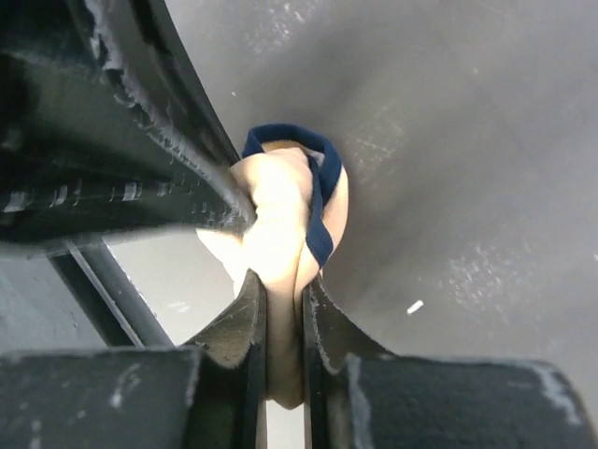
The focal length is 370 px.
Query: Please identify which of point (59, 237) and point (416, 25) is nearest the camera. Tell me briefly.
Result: Looking at point (59, 237) and point (416, 25), what sits nearer the lens is point (59, 237).
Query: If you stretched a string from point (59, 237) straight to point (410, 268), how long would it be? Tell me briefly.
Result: The actual distance between point (59, 237) and point (410, 268) is close to 123 mm.
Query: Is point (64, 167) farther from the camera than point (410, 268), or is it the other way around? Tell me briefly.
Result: Comparing point (410, 268) and point (64, 167), the more distant object is point (410, 268).
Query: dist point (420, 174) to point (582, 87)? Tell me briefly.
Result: Taking depth into account, point (420, 174) and point (582, 87) are 58 mm apart.
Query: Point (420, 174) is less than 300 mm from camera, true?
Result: yes
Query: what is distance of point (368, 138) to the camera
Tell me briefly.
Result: Point (368, 138) sits 145 mm from the camera.
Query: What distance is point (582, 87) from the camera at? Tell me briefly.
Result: The depth of point (582, 87) is 121 mm.
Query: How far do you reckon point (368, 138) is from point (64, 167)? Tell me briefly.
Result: The straight-line distance between point (368, 138) and point (64, 167) is 104 mm.
